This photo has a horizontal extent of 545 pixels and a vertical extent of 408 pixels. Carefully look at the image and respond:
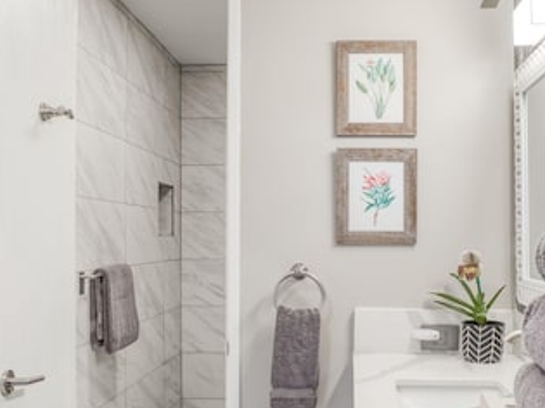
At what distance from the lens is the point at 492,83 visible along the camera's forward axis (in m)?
1.89

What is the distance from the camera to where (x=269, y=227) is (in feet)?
6.37

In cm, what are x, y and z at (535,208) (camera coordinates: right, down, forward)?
(81, 1, 165)

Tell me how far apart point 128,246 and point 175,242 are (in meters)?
0.74

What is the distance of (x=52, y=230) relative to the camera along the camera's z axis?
1.70 meters

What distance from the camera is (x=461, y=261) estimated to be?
6.06ft

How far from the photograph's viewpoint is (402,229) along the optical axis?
1881mm

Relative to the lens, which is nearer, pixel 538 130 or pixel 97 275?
pixel 538 130

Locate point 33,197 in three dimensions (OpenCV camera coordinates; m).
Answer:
(-0.66, -0.01, 1.58)

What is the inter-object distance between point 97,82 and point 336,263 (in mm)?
1228

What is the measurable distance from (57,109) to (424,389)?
1.34 metres

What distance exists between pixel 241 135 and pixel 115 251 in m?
0.89

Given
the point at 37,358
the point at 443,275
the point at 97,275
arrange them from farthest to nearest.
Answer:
1. the point at 97,275
2. the point at 443,275
3. the point at 37,358

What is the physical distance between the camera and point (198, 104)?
3.49 meters

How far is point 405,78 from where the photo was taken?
1913mm

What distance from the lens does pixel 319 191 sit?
1.93 meters

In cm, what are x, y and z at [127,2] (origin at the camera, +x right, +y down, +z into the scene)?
(-64, -89, 259)

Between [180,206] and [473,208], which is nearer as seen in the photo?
[473,208]

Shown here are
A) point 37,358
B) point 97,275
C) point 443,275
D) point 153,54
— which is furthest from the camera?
point 153,54

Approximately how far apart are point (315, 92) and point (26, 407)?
1.32m

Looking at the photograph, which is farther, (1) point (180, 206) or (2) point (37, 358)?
(1) point (180, 206)

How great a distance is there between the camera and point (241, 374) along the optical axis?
1.93 meters

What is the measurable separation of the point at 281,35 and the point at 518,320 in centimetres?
127
